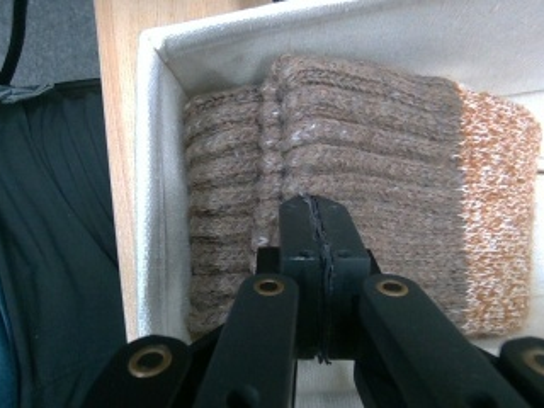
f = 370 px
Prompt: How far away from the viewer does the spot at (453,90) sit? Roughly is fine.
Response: 0.12 metres or so.

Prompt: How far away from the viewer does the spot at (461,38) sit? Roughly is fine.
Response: 0.12 metres or so.

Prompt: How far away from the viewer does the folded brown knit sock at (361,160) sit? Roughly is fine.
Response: 0.10 metres or so.

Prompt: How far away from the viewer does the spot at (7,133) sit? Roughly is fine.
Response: 0.27 metres or so.

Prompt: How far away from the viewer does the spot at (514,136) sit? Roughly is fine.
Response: 0.13 metres or so.

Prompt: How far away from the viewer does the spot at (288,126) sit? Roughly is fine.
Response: 0.11 metres or so.

